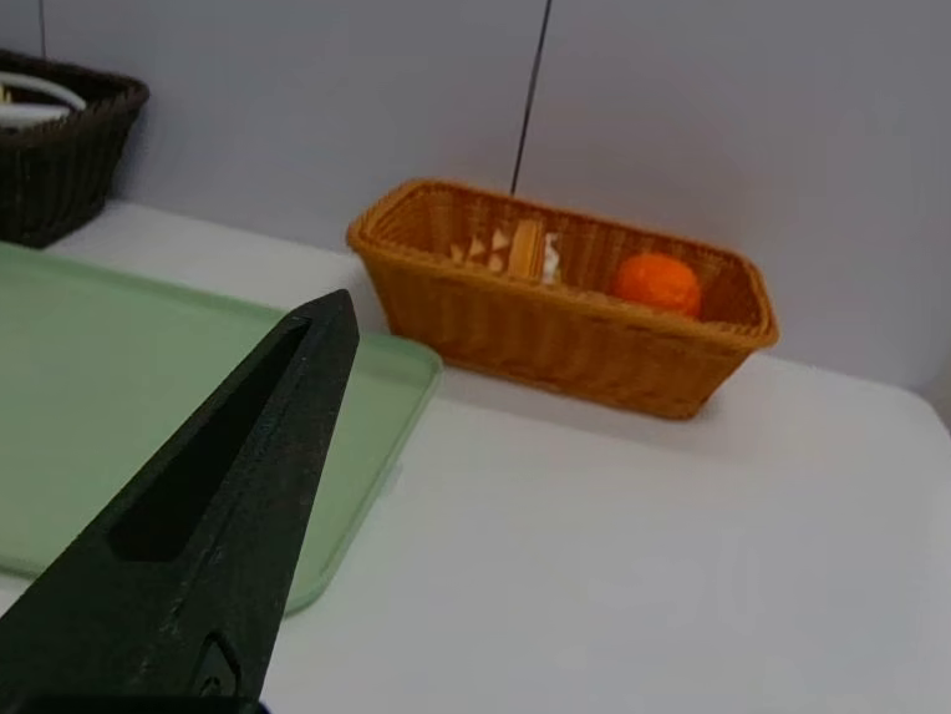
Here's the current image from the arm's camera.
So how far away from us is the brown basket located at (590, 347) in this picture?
0.537 metres, roughly.
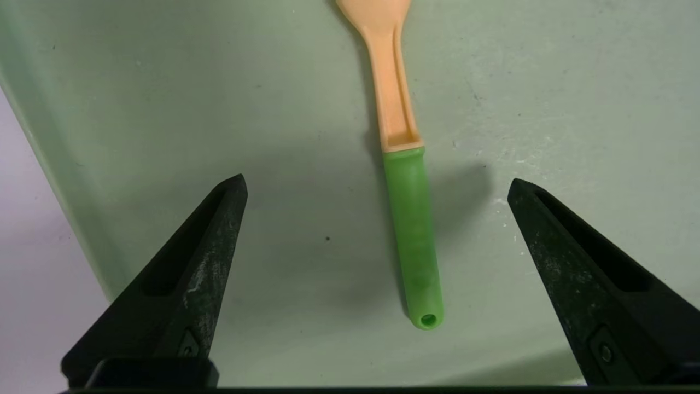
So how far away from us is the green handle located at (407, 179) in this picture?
0.128 metres, roughly.
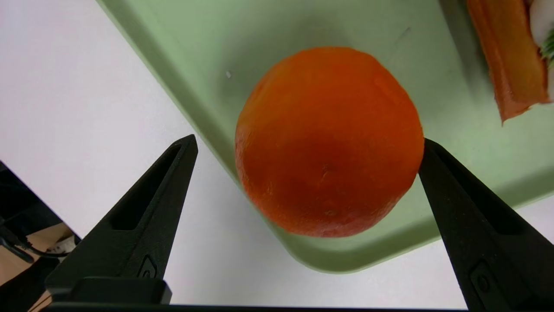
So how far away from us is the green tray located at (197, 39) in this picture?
0.143 metres, roughly.
